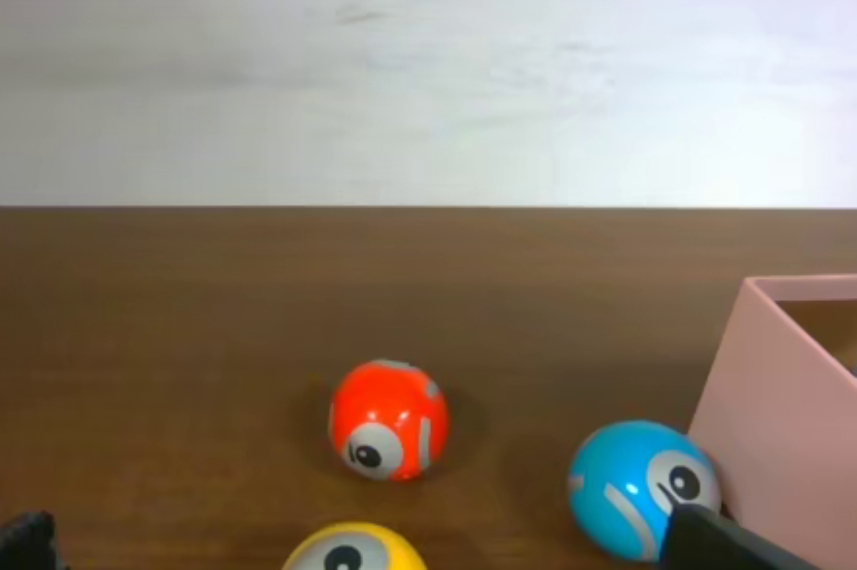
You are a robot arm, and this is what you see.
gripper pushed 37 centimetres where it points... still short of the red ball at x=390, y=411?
No.

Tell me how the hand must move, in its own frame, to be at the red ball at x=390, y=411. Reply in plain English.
The fingertips will meet the red ball at x=390, y=411 after a gripper-frame move of 10 millimetres to the right, 94 millimetres down and 171 millimetres forward.

